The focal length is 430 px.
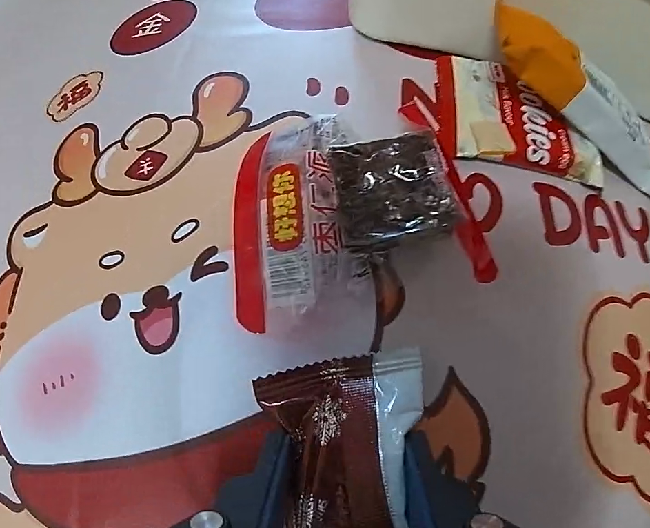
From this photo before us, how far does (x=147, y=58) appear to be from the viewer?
20.6 centimetres

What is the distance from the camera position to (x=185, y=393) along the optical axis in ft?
0.43

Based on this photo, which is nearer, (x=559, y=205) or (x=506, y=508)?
(x=506, y=508)

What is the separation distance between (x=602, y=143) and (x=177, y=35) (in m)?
0.23

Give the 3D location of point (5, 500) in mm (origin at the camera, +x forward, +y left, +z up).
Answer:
(111, 127, -84)

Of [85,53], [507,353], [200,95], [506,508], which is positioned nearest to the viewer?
[506,508]

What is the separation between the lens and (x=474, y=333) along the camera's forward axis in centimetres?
14.1

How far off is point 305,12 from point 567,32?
145mm

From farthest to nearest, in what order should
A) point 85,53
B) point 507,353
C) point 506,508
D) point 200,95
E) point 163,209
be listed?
point 85,53 > point 200,95 > point 163,209 > point 507,353 > point 506,508

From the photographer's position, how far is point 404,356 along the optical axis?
0.12 m

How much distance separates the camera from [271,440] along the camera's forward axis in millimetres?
104

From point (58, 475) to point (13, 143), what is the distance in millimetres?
180

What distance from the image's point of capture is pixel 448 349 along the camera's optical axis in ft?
0.45

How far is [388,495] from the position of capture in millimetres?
100

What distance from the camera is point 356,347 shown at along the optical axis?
138 mm

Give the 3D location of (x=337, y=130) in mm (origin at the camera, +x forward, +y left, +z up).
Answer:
(164, -5, 54)

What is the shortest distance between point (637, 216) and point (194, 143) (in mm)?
210

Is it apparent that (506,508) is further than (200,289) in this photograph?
No

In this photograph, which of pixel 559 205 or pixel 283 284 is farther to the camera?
pixel 559 205

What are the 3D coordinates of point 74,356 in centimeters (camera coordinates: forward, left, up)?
(13.6, 9.4, -3.1)

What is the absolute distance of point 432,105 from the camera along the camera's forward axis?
188 millimetres

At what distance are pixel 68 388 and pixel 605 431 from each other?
20.2 cm

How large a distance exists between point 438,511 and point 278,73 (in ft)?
0.64
